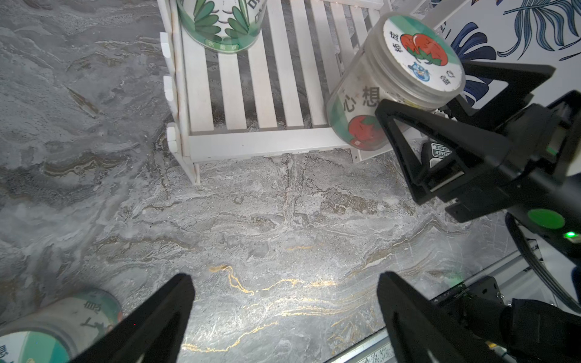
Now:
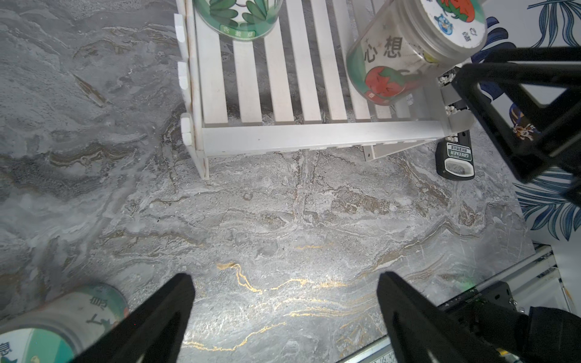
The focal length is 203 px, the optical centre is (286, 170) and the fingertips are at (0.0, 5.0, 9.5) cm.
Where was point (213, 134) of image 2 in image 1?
[199, 141]
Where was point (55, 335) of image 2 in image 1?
[51, 337]
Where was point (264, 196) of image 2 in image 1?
[254, 200]
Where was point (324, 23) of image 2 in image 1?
[305, 34]
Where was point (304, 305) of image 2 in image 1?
[295, 305]
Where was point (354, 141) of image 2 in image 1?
[335, 144]
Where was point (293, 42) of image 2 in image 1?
[275, 53]
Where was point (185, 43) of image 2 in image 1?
[171, 58]
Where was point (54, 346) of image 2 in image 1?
[49, 348]
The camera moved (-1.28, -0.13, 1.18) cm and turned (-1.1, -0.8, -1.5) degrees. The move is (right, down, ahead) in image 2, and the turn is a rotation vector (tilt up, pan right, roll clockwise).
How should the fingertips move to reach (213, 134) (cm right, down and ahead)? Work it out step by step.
Match in image 1: (199, 141)
Lens distortion: small
With the camera's turn undone = (199, 141) rotated by (1.1, 0.8, 1.5) degrees = (203, 135)
Shift in x = 203 − 213 = -10 px
Pixels from centre = 203 − 286 = -83 px
Depth = (focal length × move right − pixels from centre × move ahead) ÷ shift = (203 × (-1.28) − (-83) × 1.18) ÷ (-10) = (-259.84 − (-97.94)) ÷ (-10) = -161.9 ÷ (-10) = 16.2 cm
Right of the camera ≈ -5.8 cm
Down from the camera ≈ -2.7 cm
Offset = (right, down, depth) − fingertips = (-5.8, -2.7, 16.2) − (0.0, 5.0, 9.5) = (-5.8, -7.7, 6.7) cm
Is that point where the fingertips would close? no
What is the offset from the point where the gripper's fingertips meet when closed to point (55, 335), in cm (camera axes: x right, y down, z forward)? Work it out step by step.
Match in image 1: (51, 337)
Lens distortion: small
With the camera's turn undone = (51, 337) rotated by (1.1, 0.8, 1.5) degrees = (57, 322)
Shift in y = 322 − 335 = -13 px
Pixels from centre = 322 − 170 = 152 px
Depth = (focal length × move down − pixels from centre × move ahead) ÷ shift = (203 × (-0.13) − 152 × 1.18) ÷ (-13) = (-26.39 − 179.36) ÷ (-13) = -205.75 ÷ (-13) = 15.8 cm
Right of the camera ≈ -17.9 cm
Down from the camera ≈ 12.0 cm
Offset = (right, down, depth) − fingertips = (-17.9, 12.0, 15.8) − (0.0, 5.0, 9.5) = (-17.9, 7.0, 6.3) cm
Is that point where the fingertips would close? no
